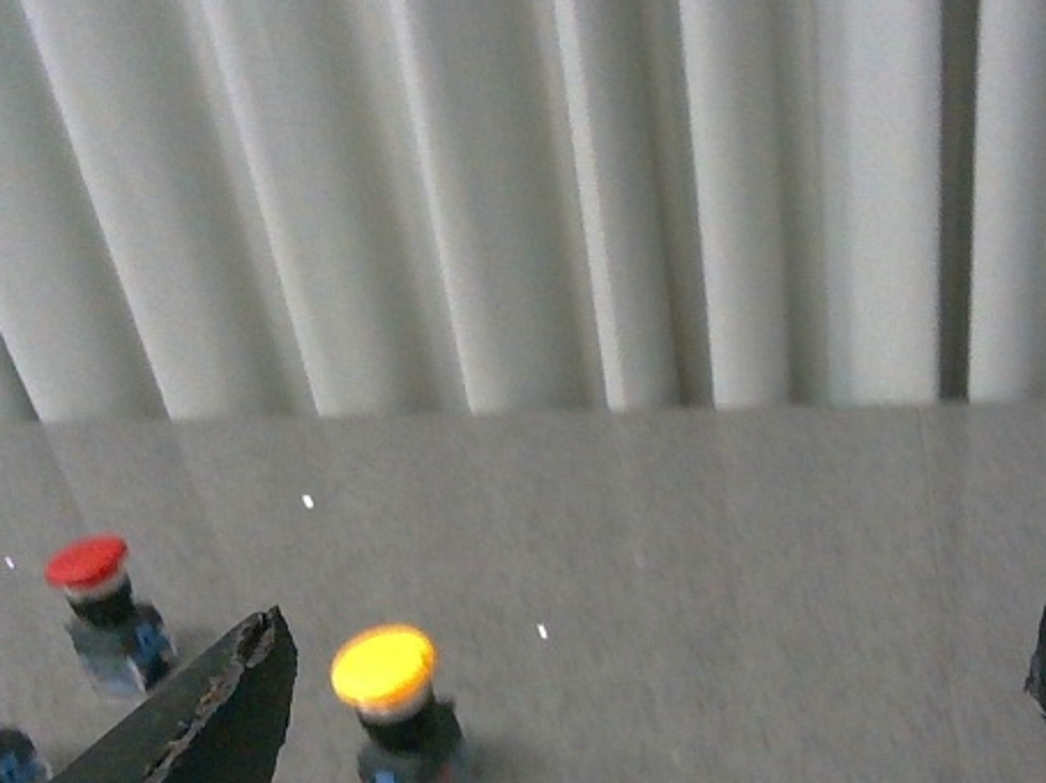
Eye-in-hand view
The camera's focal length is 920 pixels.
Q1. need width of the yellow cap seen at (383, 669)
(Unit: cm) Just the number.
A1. 3.7

